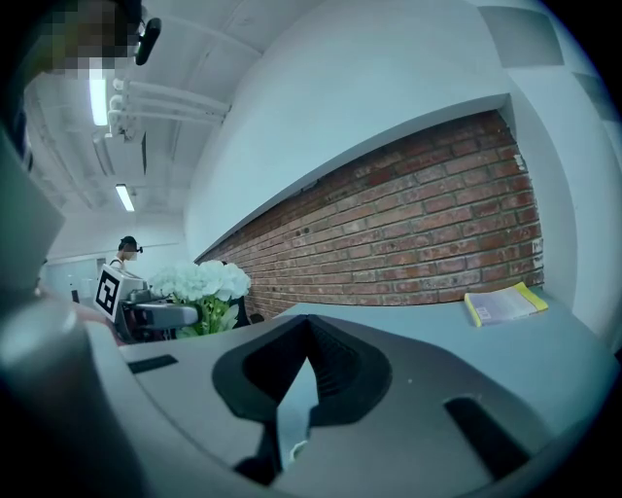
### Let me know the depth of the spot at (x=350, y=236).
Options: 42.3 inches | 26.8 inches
26.8 inches

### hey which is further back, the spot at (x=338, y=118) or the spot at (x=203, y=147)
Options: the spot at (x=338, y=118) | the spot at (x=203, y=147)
the spot at (x=203, y=147)

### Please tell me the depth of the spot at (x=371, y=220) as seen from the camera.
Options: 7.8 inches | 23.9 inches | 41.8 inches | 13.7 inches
23.9 inches

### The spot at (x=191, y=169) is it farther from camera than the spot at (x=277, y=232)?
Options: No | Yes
Yes

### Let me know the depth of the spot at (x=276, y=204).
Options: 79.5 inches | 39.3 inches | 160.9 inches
39.3 inches

